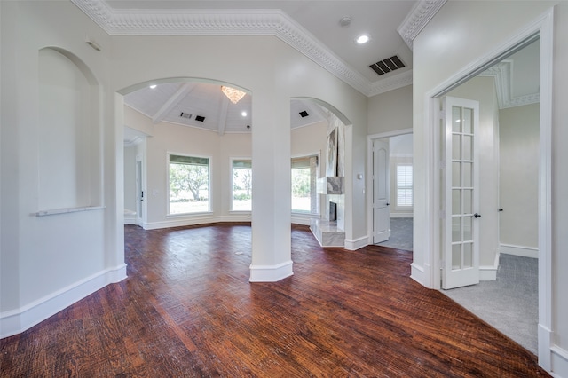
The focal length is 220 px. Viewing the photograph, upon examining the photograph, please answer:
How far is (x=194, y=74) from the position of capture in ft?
9.55

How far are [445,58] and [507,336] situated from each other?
2788 millimetres

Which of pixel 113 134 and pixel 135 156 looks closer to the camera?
pixel 113 134

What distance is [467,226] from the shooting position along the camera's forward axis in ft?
9.46

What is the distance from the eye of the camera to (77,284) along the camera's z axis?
2445mm

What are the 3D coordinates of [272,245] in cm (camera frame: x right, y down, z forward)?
(-16, 75, 294)

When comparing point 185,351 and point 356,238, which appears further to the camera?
point 356,238

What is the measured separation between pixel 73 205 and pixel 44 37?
1741 millimetres

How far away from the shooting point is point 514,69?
330cm

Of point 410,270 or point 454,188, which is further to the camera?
point 410,270

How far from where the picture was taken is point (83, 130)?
2.69 meters

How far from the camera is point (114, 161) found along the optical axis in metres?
2.84

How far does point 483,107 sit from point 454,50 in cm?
127

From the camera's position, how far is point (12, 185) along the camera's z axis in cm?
193

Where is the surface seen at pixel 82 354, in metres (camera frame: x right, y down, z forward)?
(-1.51, 1.24, 1.65)

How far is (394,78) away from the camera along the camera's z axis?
437 centimetres

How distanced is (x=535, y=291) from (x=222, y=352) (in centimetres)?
361

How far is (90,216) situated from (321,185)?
4.31 metres

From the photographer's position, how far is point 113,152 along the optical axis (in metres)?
2.84

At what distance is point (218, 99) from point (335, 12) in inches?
184

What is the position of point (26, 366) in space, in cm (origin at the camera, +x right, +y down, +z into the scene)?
(-180, 124, 154)

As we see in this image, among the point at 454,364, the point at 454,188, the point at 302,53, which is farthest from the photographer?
the point at 302,53

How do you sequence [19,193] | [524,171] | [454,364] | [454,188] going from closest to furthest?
1. [454,364]
2. [19,193]
3. [454,188]
4. [524,171]
